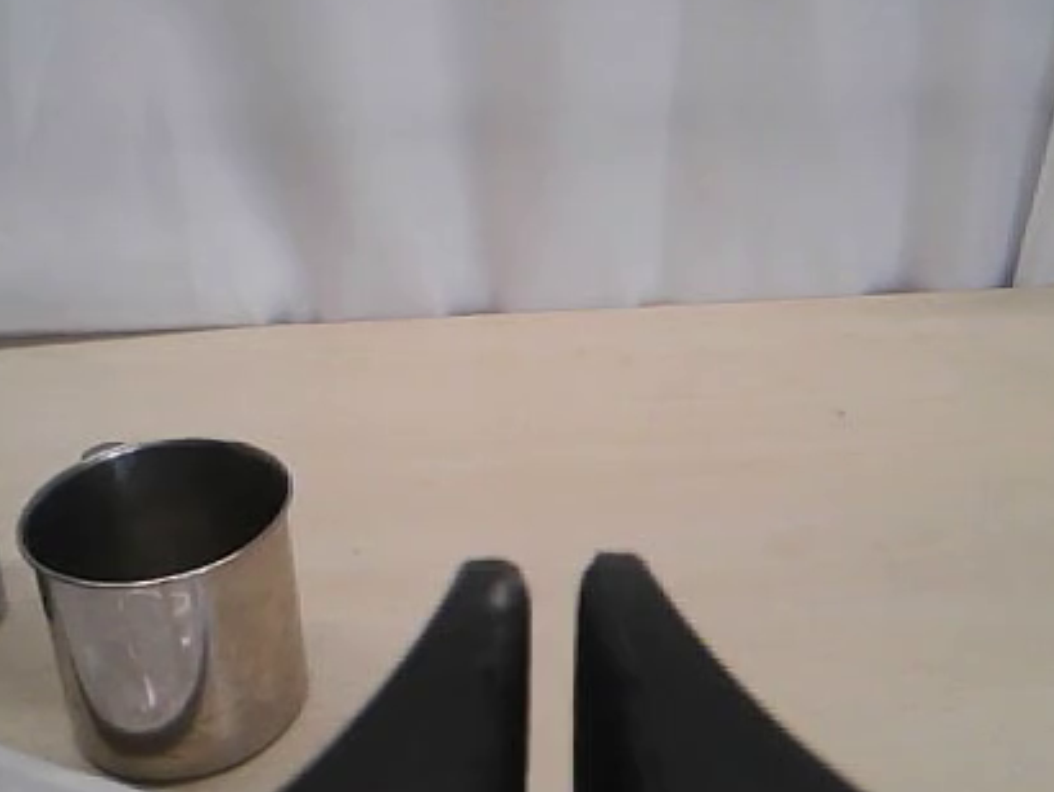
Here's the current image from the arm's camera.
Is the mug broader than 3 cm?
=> Yes.
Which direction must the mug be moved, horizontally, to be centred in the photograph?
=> Right.
